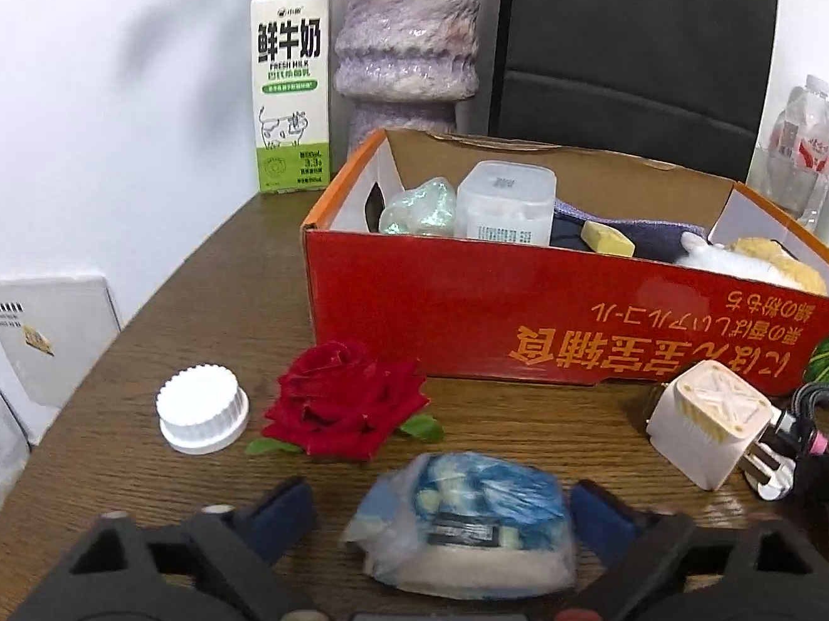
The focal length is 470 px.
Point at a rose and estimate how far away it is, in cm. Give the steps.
Pixel: (347, 400)
Edges: (329, 458), (366, 350)
Size in the image = √((366 - 329)² + (458 - 350)²) = 114 px
Real size ≈ 4.2 cm
Depth = focal length · real size / size in the image = 470 · 4.2 / 114 = 17.3 cm
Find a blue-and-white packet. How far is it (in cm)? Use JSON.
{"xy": [465, 522], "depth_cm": 13.2}
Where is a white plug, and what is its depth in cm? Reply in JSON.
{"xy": [707, 430], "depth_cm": 16.4}
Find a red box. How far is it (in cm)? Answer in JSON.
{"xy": [510, 321], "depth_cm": 19.3}
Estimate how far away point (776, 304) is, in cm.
17.9
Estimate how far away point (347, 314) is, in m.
0.19
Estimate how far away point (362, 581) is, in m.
0.14
